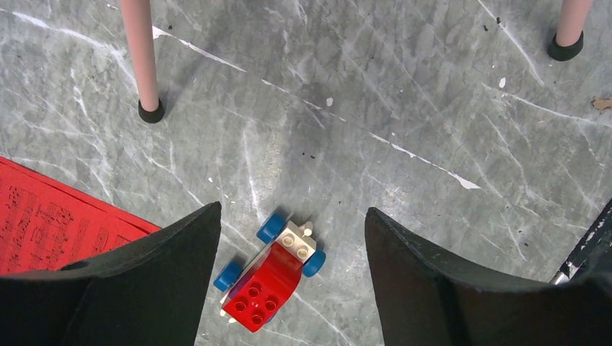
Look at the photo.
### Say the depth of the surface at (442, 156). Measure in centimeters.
roughly 26.9 cm

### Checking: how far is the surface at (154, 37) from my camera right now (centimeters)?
roughly 26.5 cm

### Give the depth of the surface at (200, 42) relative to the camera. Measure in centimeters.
roughly 26.3 cm

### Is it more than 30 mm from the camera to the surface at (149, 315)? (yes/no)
yes

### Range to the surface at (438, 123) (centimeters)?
roughly 26.4 cm

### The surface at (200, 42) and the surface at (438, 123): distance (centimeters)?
roughly 21.4 cm

